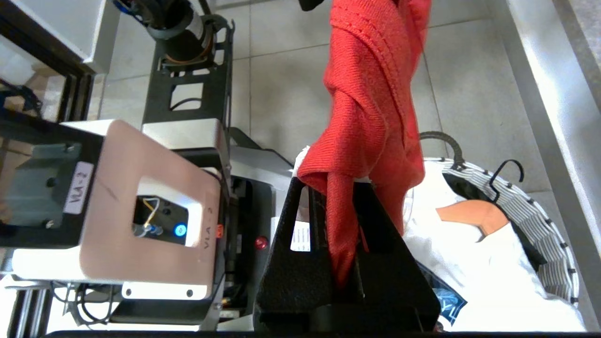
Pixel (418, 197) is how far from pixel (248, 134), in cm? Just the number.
66.0

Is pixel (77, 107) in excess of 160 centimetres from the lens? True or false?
False

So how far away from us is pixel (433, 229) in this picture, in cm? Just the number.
51.4

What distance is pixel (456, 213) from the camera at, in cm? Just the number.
51.4

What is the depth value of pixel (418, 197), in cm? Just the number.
54.3

